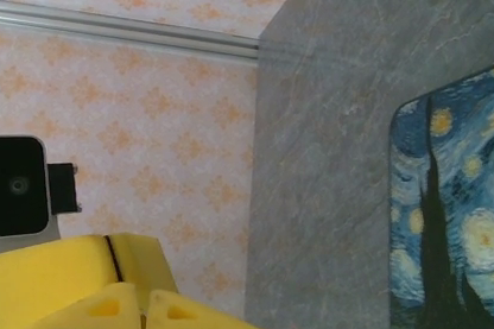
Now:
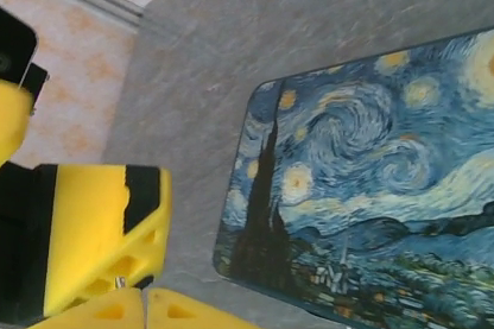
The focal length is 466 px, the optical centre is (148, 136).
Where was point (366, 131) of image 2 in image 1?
out of view
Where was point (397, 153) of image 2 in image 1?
out of view
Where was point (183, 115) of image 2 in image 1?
[324, 148]
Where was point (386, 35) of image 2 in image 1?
out of view
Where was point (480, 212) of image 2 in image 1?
out of view
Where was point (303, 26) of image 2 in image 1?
[445, 12]
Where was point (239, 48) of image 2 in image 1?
[370, 57]
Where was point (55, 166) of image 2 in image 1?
hidden
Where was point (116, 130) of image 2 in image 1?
[258, 174]
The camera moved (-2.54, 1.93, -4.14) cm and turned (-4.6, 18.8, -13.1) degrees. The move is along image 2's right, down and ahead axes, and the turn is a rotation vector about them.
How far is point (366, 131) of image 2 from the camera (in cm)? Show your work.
In image 1: out of view, so can't triangulate
Estimated depth ≈ 22.0 cm
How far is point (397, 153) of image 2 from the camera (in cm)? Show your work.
In image 1: out of view, so can't triangulate
Estimated depth ≈ 20.2 cm
